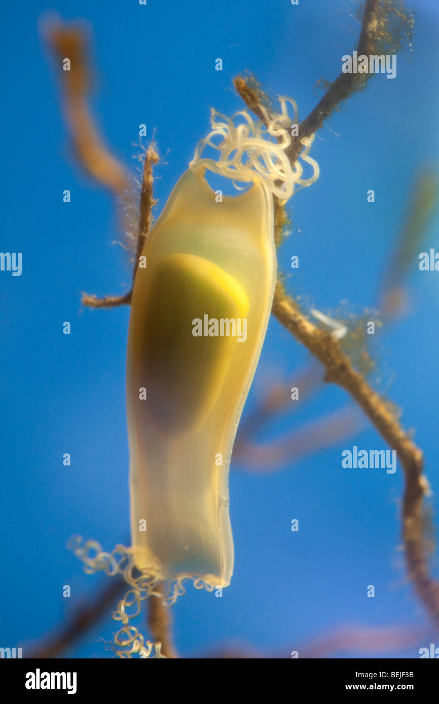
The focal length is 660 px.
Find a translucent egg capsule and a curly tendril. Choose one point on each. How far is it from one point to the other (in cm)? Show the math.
Translucent egg capsule: at (194, 371), depth ≈ 8.3 cm
Curly tendril: at (133, 594), depth ≈ 9.6 cm
Offset in the image plane ≈ 3.5 cm
Depth offset = 9.6 - 8.3 = 1.3 cm
Distance = √(offset in the image plane² + depth offset²) = √(3.5² + 1.3²) = 3.7 cm
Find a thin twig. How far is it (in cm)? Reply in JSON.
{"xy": [160, 623], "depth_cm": 9.7}
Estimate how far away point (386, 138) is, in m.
0.10
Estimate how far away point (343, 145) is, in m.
0.10
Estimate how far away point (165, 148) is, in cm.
9.5
